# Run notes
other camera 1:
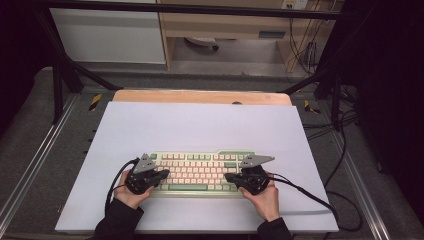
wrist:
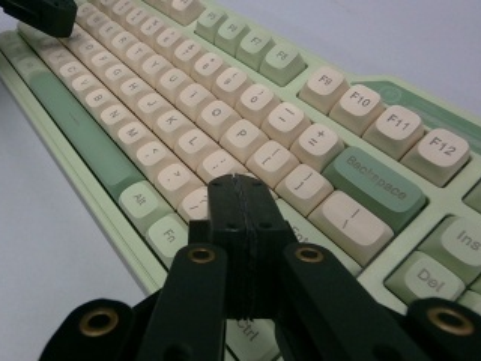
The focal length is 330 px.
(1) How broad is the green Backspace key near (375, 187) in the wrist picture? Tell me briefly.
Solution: I'd put it at 0.017 m.
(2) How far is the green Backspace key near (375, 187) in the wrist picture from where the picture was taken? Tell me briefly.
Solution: Close to 0.126 m.
